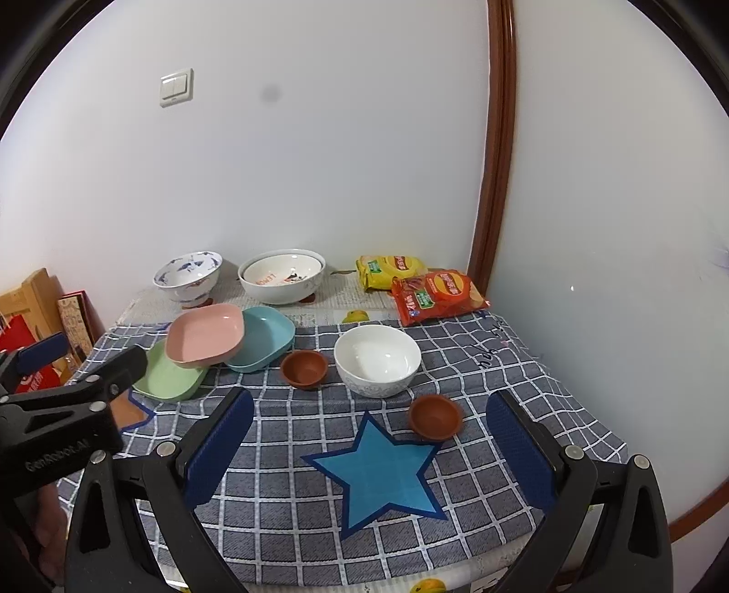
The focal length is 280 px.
Prompt: Compared with pixel <218, 455>, is pixel <233, 293> farther from the camera? (yes/no)
Response: Yes.

Prompt: Does the gap between the lens and pixel <431, 200> exceed 1200mm? (yes/no)
Response: No.

Prompt: How far back from the lens is pixel <332, 414> in mm?
Response: 361mm.

Prompt: Measure the straight-line distance from pixel <218, 455> to pixel <530, 139>. (in mm)
Response: 765mm.

Prompt: How distant is pixel <344, 239> from pixel <431, 200> in mm?
Response: 255mm.

Prompt: So how far away from us is pixel <530, 139> in this picture in mm?
Response: 503mm.

